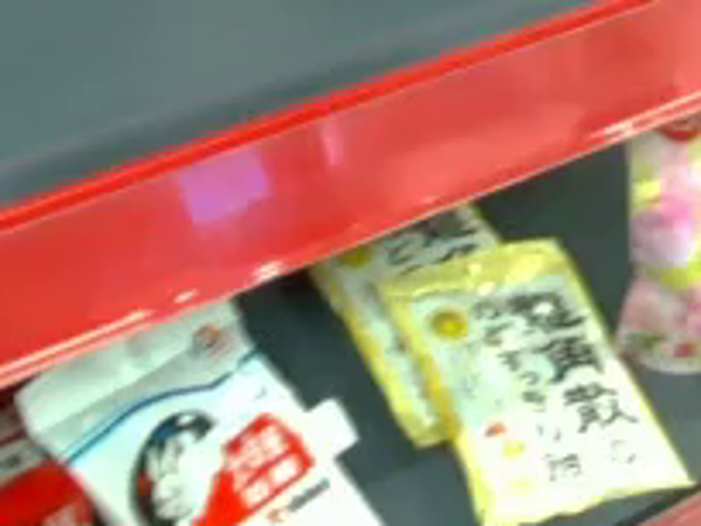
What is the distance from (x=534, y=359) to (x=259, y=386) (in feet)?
0.563

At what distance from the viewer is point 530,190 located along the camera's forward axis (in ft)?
2.669

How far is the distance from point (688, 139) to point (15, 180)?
1.523 ft

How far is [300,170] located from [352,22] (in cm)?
4.4

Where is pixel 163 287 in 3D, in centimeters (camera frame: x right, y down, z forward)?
(-4.6, 0.6, 26.9)

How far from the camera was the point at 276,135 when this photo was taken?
26.8 cm

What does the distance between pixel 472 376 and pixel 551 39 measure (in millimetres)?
409

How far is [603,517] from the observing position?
2.167 feet

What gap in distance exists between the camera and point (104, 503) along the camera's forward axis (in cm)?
60.1

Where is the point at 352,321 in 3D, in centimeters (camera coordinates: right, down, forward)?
(-0.1, 3.7, 72.7)

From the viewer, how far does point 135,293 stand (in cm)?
26.6

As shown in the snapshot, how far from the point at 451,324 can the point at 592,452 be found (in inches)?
4.46

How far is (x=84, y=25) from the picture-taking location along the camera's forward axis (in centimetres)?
29.1

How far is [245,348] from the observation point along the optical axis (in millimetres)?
667

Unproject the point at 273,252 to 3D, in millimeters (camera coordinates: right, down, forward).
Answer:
(-20, -3, 280)

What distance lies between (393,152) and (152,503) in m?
0.372

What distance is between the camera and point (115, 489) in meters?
0.604

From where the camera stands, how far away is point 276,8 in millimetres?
294
